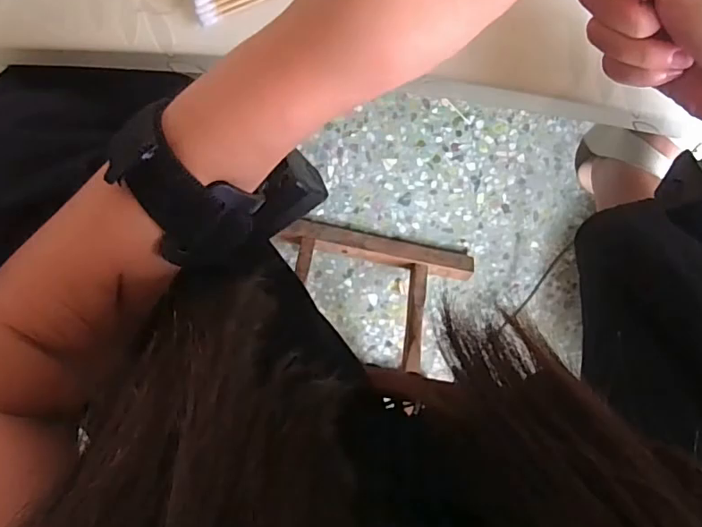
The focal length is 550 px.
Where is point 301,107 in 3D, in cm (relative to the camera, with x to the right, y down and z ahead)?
(-1.5, -4.7, 16.0)

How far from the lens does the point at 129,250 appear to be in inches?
7.09

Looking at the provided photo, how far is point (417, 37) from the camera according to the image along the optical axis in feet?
0.492

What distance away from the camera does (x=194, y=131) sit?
161 millimetres

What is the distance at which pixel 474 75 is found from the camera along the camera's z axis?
296mm

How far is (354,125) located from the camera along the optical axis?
706 millimetres

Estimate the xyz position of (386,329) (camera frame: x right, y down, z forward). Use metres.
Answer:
(0.053, 0.100, 0.829)

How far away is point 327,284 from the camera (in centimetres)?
80.0

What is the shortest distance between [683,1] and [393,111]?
55.3cm

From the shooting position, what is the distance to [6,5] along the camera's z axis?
259mm

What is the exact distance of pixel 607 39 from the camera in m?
0.196

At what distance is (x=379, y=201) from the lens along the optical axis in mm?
752

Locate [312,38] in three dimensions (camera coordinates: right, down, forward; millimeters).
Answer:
(-11, -65, 149)
